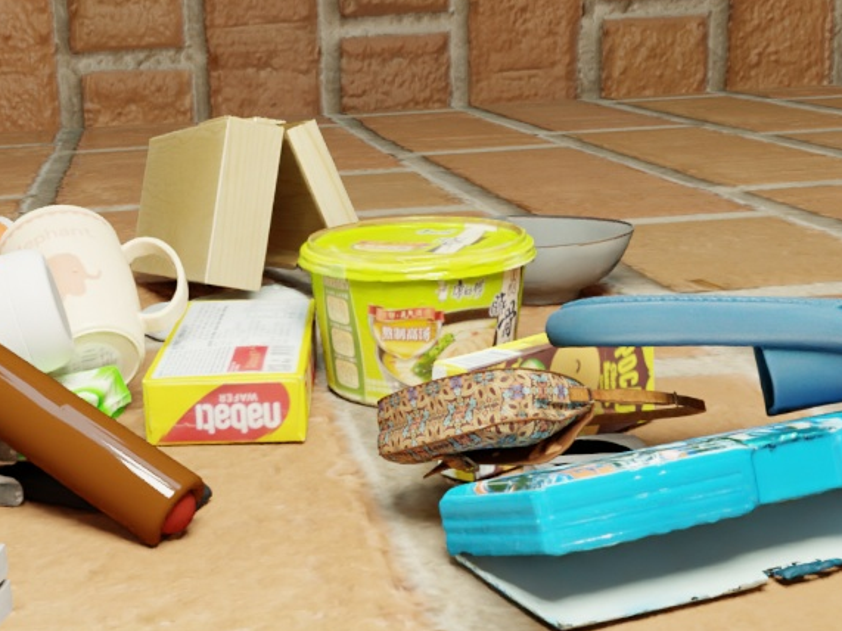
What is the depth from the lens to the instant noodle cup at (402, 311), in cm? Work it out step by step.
Edges: (297, 259), (533, 259)
Actual size across the view ≈ 14.8 cm
Apparent size = 533 - 297 = 236 px
Focal length ≈ 1350 px
Depth = focal length × actual size / apparent size = 1350 × 14.8 / 236 = 84.7 cm
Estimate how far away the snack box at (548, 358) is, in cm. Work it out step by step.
Edges: (437, 361), (655, 388)
Actual size across the view ≈ 11.8 cm
Apparent size = √((655 - 437)² + (388 - 361)²) = 220 px
Depth = focal length × actual size / apparent size = 1350 × 11.8 / 220 = 72.4 cm
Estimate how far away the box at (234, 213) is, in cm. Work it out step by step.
Edges: (138, 216), (358, 216)
Actual size across the view ≈ 18.0 cm
Apparent size = 358 - 138 = 220 px
Depth = focal length × actual size / apparent size = 1350 × 18.0 / 220 = 110.5 cm
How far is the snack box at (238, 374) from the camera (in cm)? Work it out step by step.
Edges: (142, 378), (312, 378)
Actual size across the view ≈ 10.7 cm
Apparent size = 312 - 142 = 170 px
Depth = focal length × actual size / apparent size = 1350 × 10.7 / 170 = 85.0 cm
